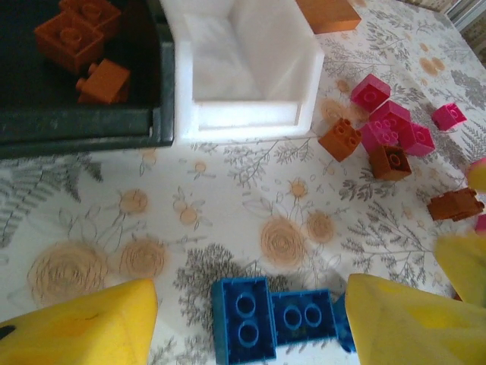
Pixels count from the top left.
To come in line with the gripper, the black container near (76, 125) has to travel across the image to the right.
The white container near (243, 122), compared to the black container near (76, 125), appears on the right side in the image.
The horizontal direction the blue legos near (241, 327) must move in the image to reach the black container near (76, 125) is left.
